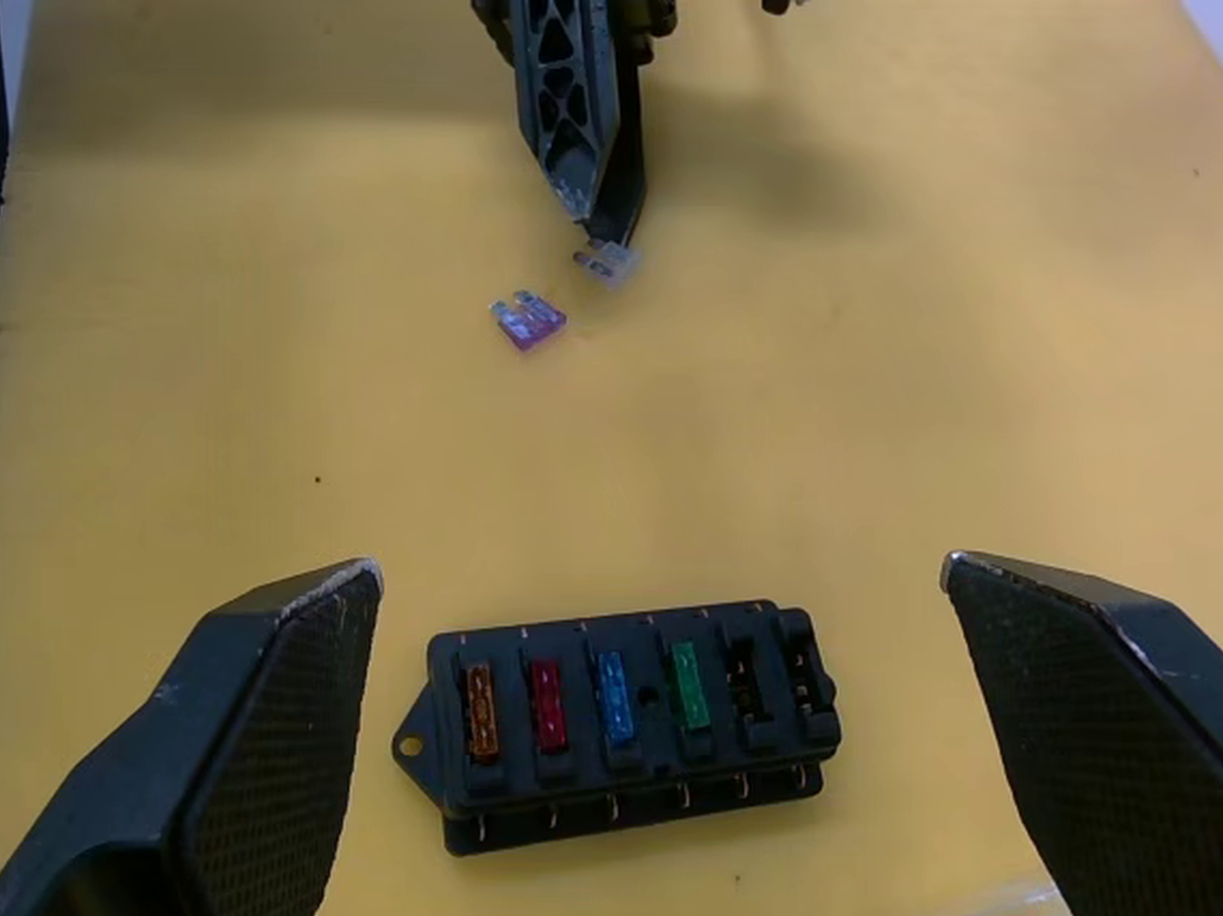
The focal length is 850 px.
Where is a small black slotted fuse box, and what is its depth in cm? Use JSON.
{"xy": [573, 728], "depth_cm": 17.9}
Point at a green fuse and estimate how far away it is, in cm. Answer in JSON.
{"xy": [683, 653], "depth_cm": 18.8}
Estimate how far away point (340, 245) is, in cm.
25.1
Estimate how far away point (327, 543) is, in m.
0.21
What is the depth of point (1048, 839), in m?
0.08
